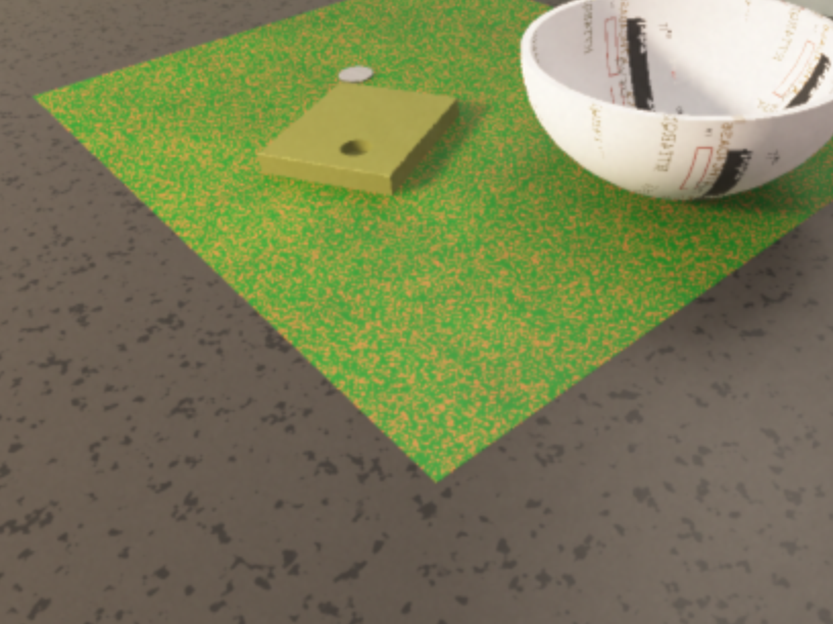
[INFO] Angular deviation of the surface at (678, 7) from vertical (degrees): 6
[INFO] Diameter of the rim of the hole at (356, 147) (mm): 17
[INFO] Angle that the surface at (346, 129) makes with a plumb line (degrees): 90
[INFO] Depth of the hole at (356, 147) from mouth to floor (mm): 7
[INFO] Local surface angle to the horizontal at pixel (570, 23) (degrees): 84
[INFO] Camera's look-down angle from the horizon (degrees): 40
